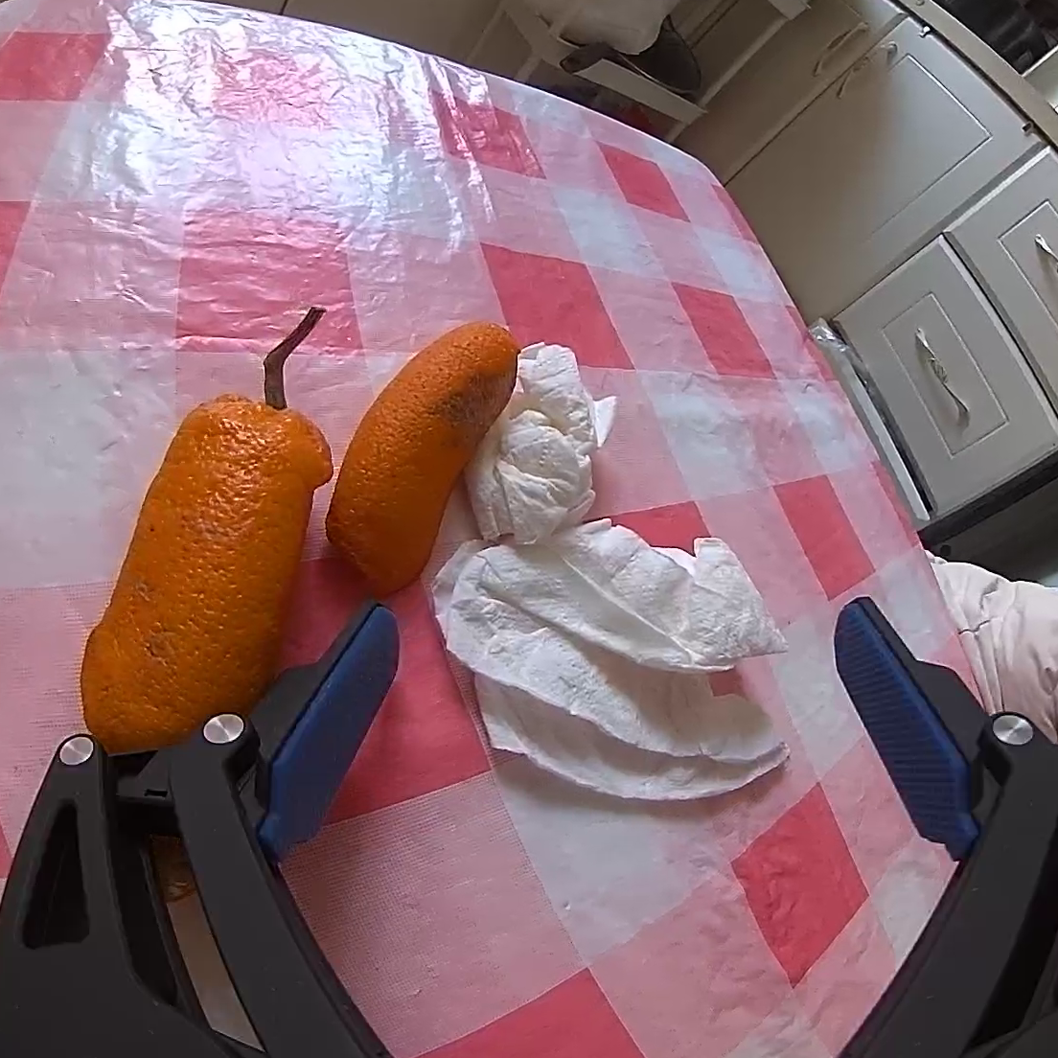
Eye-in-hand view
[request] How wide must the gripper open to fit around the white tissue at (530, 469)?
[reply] 2.9 cm.
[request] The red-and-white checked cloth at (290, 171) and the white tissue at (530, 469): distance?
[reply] 13.8 cm.
